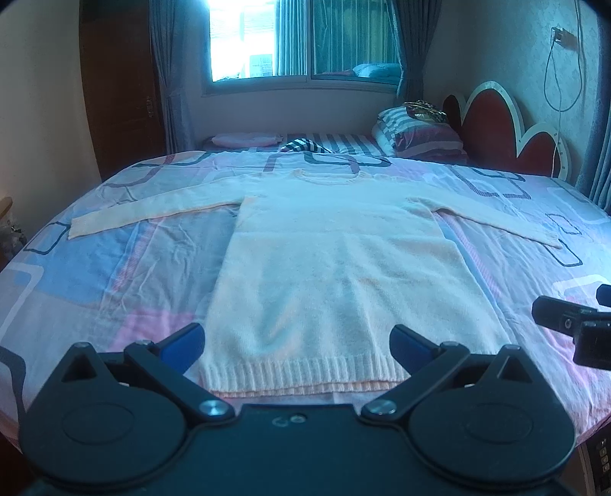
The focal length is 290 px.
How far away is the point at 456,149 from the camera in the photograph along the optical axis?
1498mm

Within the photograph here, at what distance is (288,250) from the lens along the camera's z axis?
0.422 meters

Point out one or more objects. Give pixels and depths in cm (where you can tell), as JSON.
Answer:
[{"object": "window", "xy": [298, 42]}, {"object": "striped cloth", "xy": [306, 147]}, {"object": "red scalloped headboard", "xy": [508, 134], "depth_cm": 122.0}, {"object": "pink cushion", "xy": [244, 139], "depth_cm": 193.7}, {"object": "cream knitted sweater", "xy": [336, 260], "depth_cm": 40.4}]

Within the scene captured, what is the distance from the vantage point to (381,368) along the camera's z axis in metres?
0.258

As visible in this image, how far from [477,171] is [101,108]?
9.514 feet

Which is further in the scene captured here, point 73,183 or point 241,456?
point 73,183

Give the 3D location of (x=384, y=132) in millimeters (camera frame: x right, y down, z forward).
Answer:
(611, -904, 1816)

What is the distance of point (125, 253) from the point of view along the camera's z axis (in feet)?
1.361

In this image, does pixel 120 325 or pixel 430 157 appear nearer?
pixel 120 325

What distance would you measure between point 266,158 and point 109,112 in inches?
88.50

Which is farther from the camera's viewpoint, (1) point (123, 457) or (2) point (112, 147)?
(2) point (112, 147)

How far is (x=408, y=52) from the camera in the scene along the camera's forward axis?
5.490 feet

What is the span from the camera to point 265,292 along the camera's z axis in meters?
0.353

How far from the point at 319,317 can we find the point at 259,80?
2248mm

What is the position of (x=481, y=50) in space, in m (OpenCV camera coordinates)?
(1.331, -1.515, 1.309)

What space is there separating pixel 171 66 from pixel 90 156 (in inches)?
49.91

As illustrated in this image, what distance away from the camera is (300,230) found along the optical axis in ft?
1.527

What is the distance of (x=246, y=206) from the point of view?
1.731 feet
